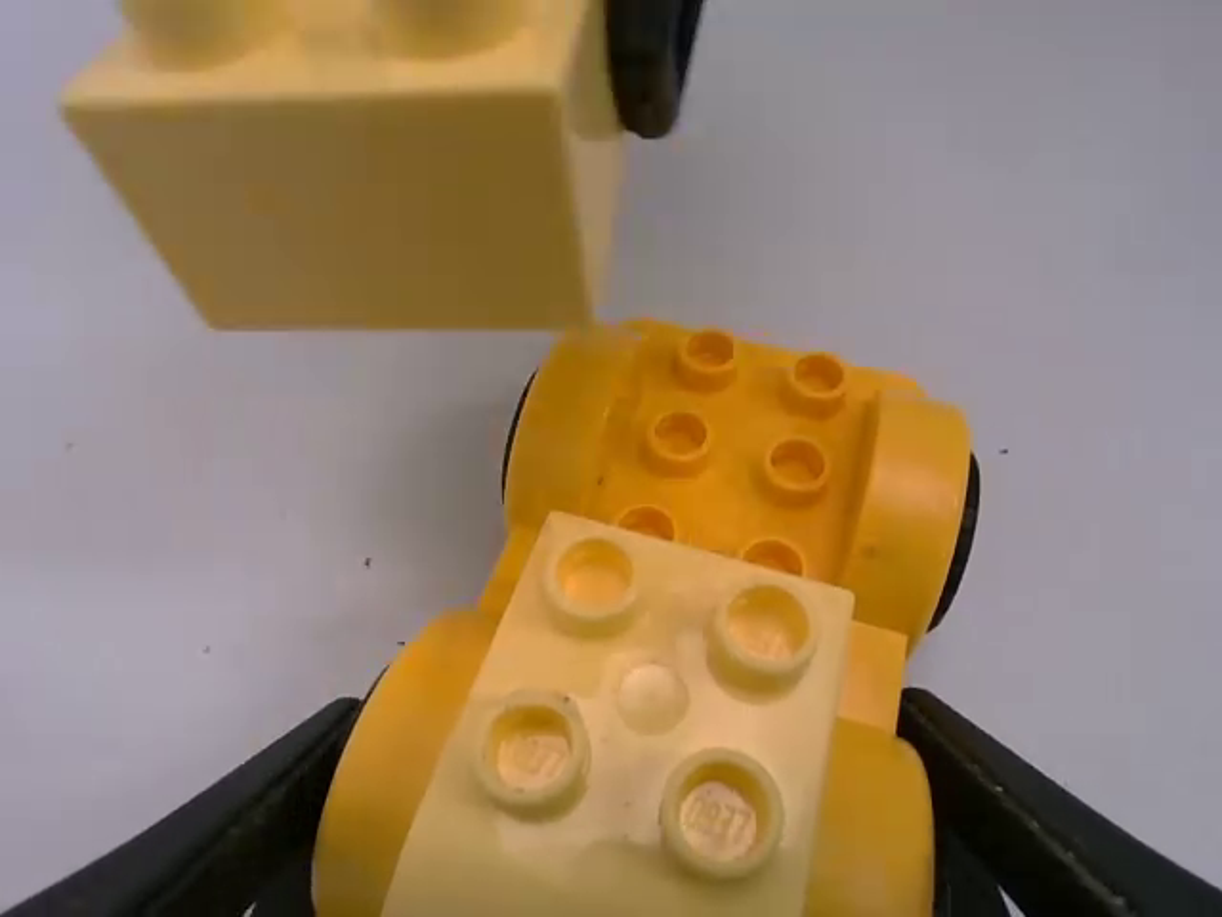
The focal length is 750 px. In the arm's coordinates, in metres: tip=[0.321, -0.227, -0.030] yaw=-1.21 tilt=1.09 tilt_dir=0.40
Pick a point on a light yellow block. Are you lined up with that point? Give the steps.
Light yellow block: pixel (648, 700)
Spot straight below the gripper: (631, 736)
Gap right in the picture ≈ 0.004 m
Gap up in the picture ≈ -0.006 m (as if seen from straight overhead; perspective puts the point's pixel above the landing spot)
Picture right, in the arm's axes = (cos(yaw), sin(yaw)) = (cos(-1.21), sin(-1.21)) = (0.353, -0.936)
Picture up, in the arm's axes = (-sin(yaw), cos(yaw)) = (0.936, 0.353)
Move = gap right × picture right + gap up × picture up = 0.004 × (0.353, -0.936) + (-0.006) × (0.936, 0.353) = (-0.004, -0.006) m
New position = tip + move = (0.321, -0.227) + (-0.004, -0.006) = (0.317, -0.233) m
Distance to move = √((-0.004)² + (-0.006)²) = 0.007 m
Lined up (within 0.02 m)? 0.007 < 0.02, so yes
